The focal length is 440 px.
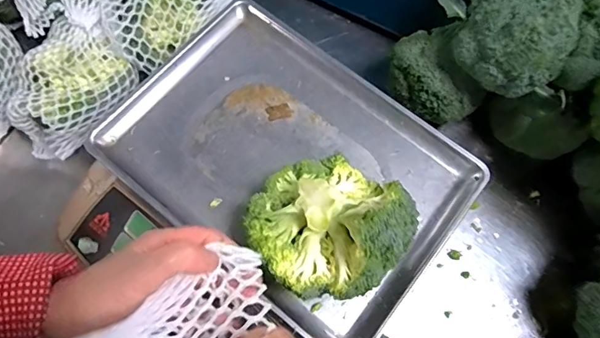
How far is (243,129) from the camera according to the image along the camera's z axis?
1.536 ft

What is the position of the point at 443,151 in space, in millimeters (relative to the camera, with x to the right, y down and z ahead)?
(148, -18, 463)

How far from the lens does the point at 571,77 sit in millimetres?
498

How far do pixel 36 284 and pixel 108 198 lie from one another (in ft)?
0.704

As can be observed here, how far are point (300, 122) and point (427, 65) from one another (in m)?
0.164

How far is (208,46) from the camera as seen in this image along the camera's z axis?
484 mm

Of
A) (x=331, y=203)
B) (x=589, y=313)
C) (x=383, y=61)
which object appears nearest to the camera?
(x=331, y=203)

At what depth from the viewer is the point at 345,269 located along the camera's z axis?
1.129 ft

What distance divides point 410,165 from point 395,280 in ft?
0.396

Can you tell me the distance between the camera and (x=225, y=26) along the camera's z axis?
49.6 centimetres

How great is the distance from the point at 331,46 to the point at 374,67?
0.068m

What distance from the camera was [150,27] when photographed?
50.3 centimetres

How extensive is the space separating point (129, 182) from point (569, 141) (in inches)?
19.32

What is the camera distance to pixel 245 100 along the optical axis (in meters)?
0.479

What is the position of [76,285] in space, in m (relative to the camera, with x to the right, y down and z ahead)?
(-0.143, 0.074, 0.280)

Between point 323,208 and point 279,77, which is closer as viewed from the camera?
point 323,208

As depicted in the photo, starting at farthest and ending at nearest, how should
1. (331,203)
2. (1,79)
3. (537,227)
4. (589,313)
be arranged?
1. (537,227)
2. (1,79)
3. (589,313)
4. (331,203)

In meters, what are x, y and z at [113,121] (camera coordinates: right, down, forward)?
(-0.189, -0.049, 0.447)

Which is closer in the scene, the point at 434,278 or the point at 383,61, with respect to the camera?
the point at 434,278

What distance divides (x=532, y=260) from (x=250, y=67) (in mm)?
410

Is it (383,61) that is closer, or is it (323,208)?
(323,208)

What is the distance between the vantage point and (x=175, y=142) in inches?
18.03

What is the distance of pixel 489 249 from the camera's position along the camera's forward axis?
54.8 centimetres
